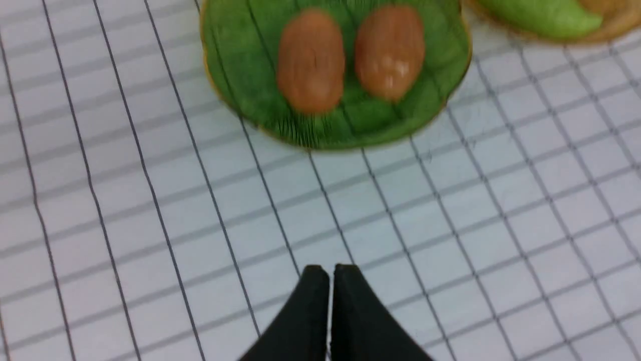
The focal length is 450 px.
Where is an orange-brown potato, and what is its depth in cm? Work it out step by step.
Location: (390, 40)
Endpoints: (355, 53), (424, 53)
Apparent size = 424 - 355 = 69 px
Real size ~ 6.4 cm
Distance from the camera = focal length * real size / apparent size = 450 * 6.4 / 69 = 41.7 cm
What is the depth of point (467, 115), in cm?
46.1
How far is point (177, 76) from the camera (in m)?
0.46
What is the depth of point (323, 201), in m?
0.42
